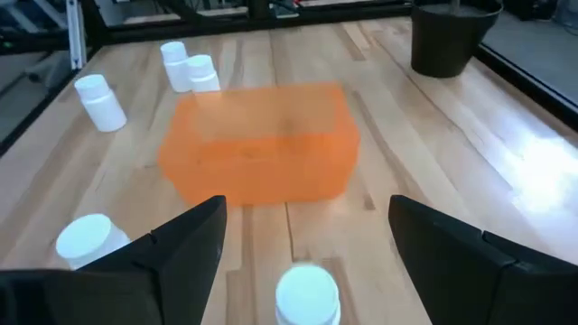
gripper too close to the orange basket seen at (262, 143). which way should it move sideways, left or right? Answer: Right.
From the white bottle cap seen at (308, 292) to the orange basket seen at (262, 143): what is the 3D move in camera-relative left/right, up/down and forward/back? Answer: 4.4 centimeters left, then 9.8 centimeters up, then 20.9 centimeters forward.
